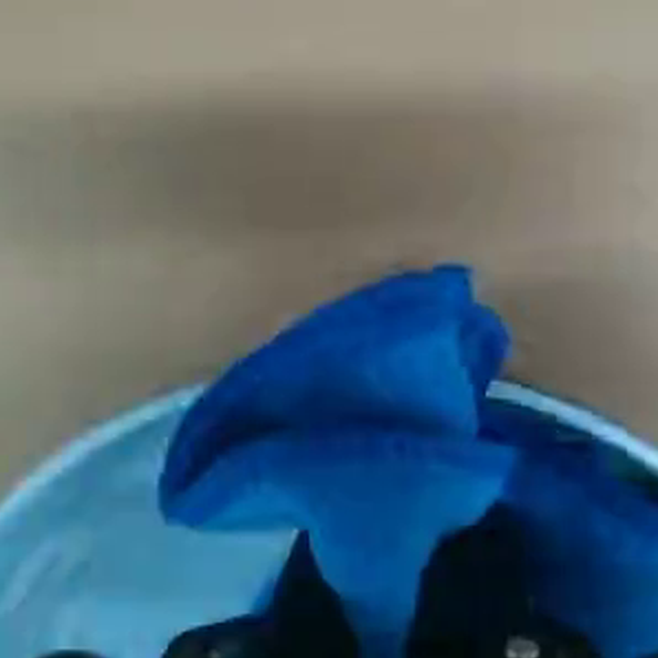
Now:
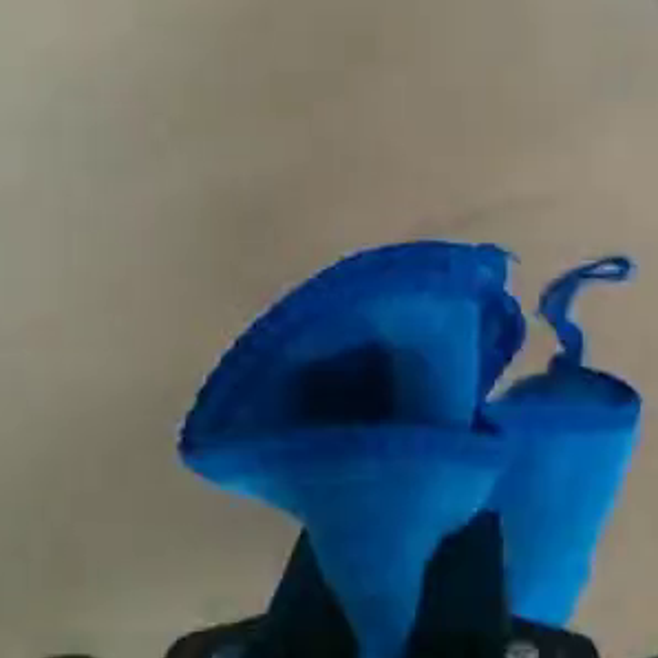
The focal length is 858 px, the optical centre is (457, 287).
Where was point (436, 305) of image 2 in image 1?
moved
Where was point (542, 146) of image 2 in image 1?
out of view
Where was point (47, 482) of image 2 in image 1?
out of view
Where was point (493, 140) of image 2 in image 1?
out of view
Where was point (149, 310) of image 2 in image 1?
out of view
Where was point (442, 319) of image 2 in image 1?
moved
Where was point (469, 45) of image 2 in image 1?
out of view
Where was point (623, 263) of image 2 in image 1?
out of view
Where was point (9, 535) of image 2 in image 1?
out of view
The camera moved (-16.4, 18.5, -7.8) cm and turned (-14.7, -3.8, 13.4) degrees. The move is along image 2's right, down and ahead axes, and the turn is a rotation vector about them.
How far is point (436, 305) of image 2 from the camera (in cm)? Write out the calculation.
In image 1: it moved, so can't triangulate
Estimated depth: about 14.3 cm
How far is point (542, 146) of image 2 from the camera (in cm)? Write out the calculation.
In image 1: out of view, so can't triangulate
Estimated depth: about 32.8 cm
